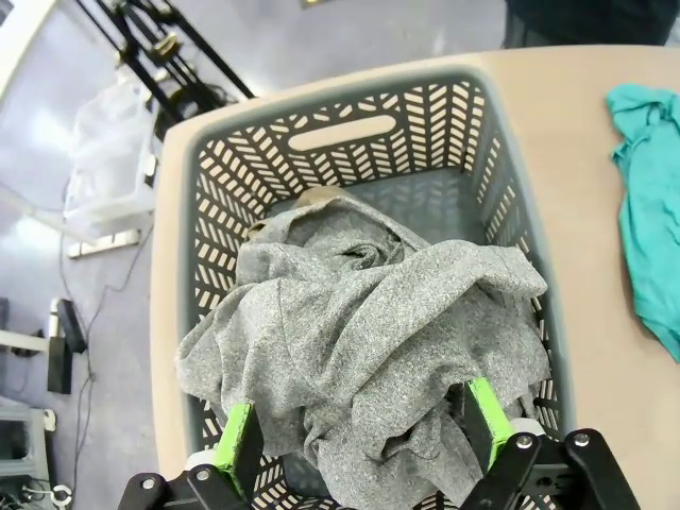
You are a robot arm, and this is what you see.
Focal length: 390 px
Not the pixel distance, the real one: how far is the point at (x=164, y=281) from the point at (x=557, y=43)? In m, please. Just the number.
0.7
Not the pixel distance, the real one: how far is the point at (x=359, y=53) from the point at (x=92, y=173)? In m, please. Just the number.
1.4
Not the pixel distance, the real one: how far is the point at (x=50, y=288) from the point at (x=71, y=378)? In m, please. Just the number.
0.5
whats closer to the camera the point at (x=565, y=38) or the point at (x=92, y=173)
point at (x=565, y=38)
